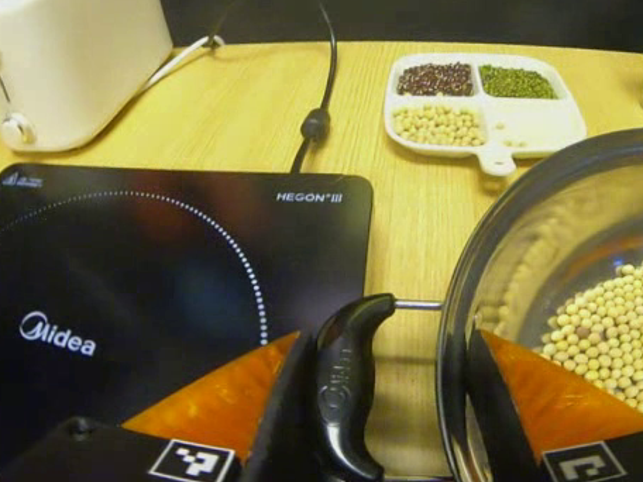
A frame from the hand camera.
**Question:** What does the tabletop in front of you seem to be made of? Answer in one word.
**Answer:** Wood

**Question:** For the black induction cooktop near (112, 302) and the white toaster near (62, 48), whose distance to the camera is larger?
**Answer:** The white toaster, it's more distant.

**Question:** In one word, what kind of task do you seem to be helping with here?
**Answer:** Cooking

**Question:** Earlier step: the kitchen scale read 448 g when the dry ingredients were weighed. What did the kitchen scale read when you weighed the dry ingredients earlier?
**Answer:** The kitchen scale read 448 g.

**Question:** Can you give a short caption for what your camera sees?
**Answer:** A gripper with orange fingers holds the rim of a pot beside a black cooktop on a wooden table.

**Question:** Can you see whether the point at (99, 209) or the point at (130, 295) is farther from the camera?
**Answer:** My answer is the point at (99, 209).

